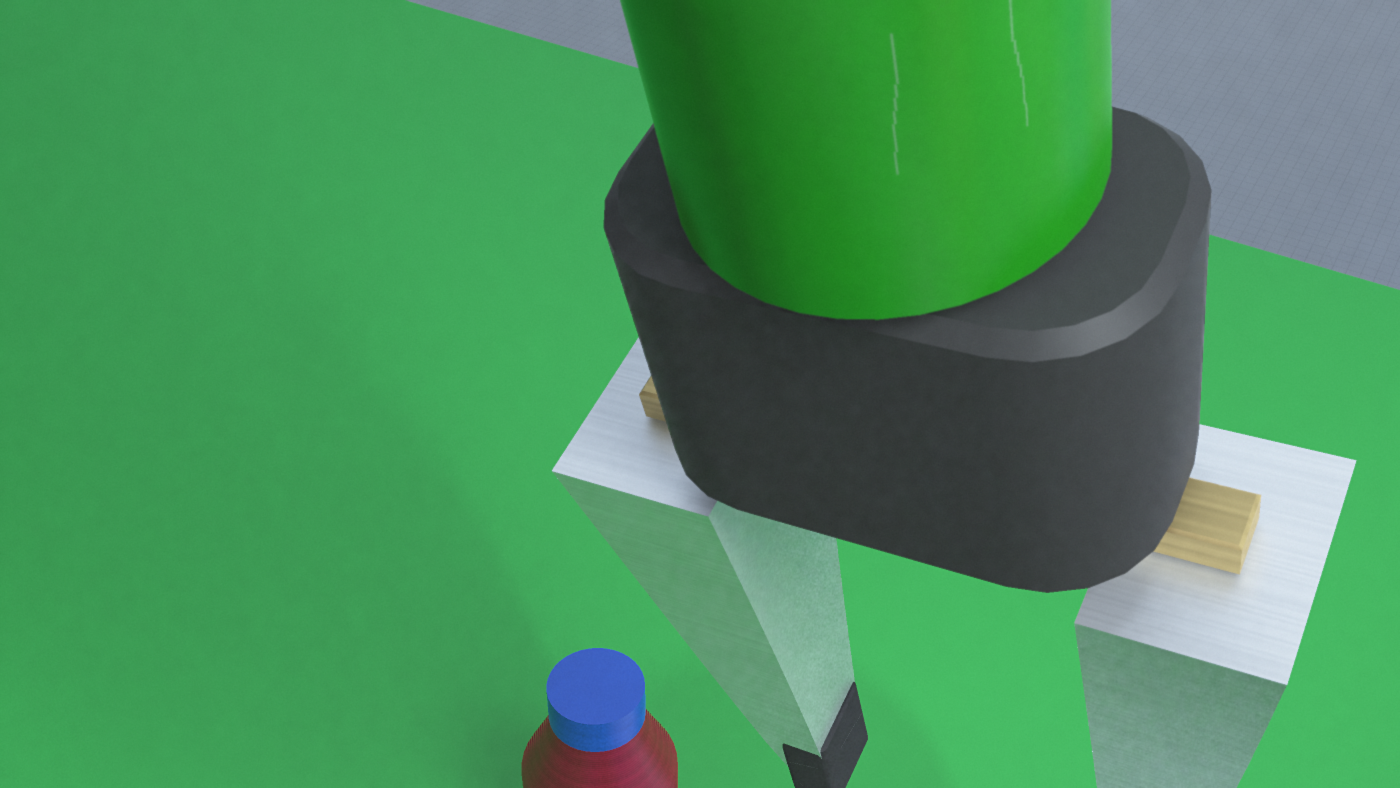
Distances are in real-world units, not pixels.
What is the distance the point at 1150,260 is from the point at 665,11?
0.059m

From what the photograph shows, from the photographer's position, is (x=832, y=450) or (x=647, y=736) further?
(x=647, y=736)

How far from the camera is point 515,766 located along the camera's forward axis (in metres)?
0.630

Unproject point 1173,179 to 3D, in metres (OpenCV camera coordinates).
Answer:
(0.052, -0.024, 0.180)

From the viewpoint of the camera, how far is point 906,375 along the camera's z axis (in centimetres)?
18.0

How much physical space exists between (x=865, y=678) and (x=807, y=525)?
18.30 inches

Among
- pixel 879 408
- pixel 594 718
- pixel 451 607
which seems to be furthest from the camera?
pixel 451 607

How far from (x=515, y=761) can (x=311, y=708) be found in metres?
0.087

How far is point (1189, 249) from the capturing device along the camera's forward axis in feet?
0.576

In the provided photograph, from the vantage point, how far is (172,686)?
0.659 meters

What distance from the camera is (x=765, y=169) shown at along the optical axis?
159 millimetres

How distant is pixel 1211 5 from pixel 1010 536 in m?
2.945

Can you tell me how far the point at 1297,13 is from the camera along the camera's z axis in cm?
289.7

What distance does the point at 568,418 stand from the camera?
787 mm

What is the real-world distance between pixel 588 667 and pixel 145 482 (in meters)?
0.331

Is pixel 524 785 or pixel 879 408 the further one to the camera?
pixel 524 785

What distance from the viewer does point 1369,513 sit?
0.741 metres

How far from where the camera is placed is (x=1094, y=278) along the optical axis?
17.3 centimetres

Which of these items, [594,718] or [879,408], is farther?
[594,718]

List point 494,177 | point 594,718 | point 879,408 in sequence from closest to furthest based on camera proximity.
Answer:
point 879,408 → point 594,718 → point 494,177

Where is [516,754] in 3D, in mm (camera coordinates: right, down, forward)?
(-71, 139, 635)

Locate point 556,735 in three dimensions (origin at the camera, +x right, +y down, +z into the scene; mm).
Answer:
(-44, 104, 502)

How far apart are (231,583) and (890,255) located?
0.589 m
